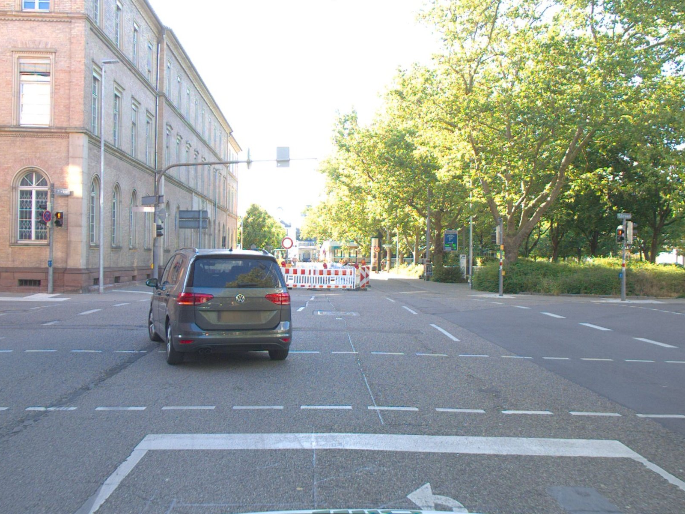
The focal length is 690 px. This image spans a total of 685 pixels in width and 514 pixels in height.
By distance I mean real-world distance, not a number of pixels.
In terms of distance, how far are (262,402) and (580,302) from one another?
21.1 meters

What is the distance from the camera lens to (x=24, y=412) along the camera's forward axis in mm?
6892

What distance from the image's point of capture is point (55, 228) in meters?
26.0

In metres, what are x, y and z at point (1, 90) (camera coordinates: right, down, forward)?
(-13.05, -6.08, 26.15)

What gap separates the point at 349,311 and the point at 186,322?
10700mm

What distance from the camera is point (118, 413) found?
6.83 metres

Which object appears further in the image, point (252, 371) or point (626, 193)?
point (626, 193)

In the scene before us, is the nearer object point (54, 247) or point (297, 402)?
point (297, 402)

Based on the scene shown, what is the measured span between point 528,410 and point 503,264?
85.0ft

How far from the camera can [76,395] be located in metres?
7.66

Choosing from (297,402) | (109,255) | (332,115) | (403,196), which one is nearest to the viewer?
(297,402)

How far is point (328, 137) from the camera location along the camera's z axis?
5319 cm

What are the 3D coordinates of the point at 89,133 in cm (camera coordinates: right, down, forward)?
(-973, -451, 2642)

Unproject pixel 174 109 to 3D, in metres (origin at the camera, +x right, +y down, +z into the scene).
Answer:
(-10.22, -8.55, 41.81)

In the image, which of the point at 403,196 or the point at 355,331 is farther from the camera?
the point at 403,196

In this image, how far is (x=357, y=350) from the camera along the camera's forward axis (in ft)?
37.3

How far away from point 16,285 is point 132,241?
8.89 meters

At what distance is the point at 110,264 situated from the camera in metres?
30.1

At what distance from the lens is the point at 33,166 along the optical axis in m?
26.2

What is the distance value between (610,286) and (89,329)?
78.1 feet

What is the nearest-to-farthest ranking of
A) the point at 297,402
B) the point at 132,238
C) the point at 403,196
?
the point at 297,402 < the point at 132,238 < the point at 403,196

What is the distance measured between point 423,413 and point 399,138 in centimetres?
4267

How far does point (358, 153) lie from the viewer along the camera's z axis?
53.2 meters
